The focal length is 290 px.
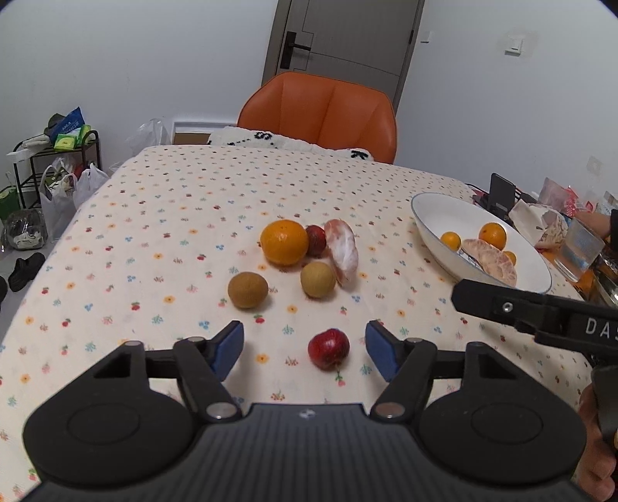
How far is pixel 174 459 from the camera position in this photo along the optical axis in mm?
41

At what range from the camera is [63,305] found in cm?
15.4

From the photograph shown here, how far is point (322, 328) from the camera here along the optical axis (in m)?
0.20

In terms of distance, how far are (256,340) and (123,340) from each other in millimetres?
89

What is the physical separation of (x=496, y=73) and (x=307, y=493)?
148.3 centimetres

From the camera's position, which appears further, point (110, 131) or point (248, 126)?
point (110, 131)

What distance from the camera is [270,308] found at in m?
0.20

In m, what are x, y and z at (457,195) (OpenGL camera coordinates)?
(0.316, 0.130, -0.536)

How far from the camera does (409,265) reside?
0.28 meters

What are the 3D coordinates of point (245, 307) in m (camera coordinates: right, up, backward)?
(-0.042, -0.034, -0.193)

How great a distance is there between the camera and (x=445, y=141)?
1.29m

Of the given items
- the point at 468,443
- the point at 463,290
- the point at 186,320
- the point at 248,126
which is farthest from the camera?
the point at 248,126

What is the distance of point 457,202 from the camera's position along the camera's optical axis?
38.0 cm

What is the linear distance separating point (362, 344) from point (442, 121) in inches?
59.76

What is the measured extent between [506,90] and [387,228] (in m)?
1.14

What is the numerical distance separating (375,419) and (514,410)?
3.6 centimetres

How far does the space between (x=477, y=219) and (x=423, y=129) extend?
1.34m

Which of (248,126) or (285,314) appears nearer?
(285,314)

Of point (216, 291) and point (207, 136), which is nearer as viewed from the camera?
point (216, 291)

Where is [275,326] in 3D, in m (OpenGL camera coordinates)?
(-0.021, -0.047, -0.192)

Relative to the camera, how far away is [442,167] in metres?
1.33

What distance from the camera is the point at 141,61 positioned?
1.16 metres

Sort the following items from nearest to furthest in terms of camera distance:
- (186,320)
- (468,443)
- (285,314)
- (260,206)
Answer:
(468,443) < (186,320) < (285,314) < (260,206)
